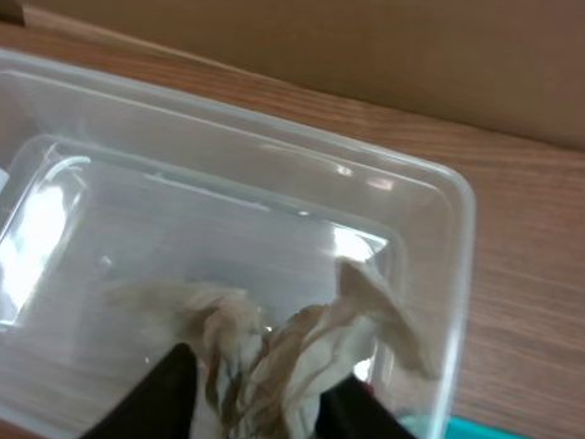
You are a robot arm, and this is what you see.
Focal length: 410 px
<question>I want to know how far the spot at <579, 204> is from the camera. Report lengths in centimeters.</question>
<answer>35 cm.</answer>
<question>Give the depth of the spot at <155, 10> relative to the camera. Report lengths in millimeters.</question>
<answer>338 mm.</answer>
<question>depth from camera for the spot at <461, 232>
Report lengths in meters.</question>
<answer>0.22 m.</answer>
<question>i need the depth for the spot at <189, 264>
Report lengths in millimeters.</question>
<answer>306 mm.</answer>
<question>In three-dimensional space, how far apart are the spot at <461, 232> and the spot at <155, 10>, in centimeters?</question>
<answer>30 cm.</answer>
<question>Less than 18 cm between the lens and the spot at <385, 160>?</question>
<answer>Nope.</answer>
